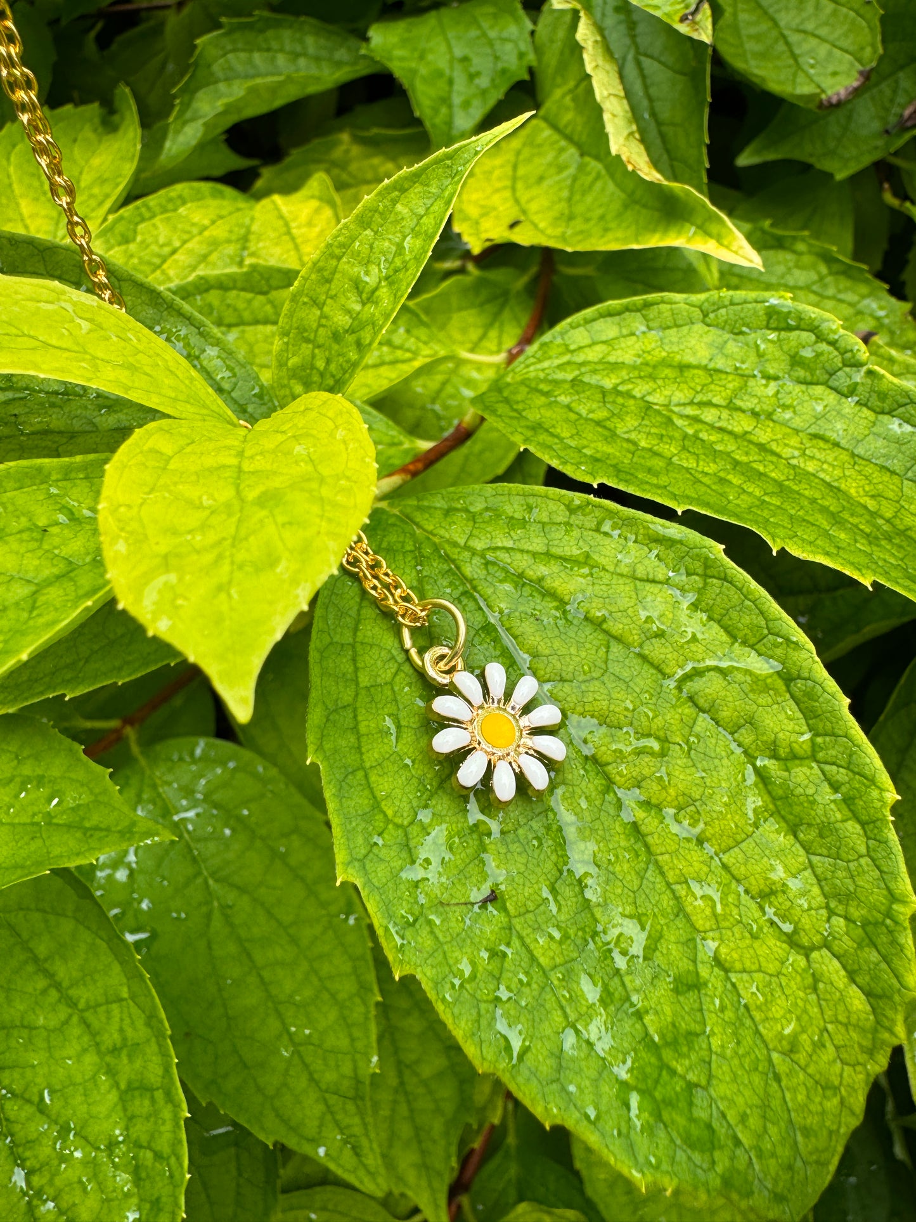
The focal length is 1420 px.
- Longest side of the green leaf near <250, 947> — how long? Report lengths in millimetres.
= 50
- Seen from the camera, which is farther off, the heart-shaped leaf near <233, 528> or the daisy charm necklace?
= daisy charm necklace
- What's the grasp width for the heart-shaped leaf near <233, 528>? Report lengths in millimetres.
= 22
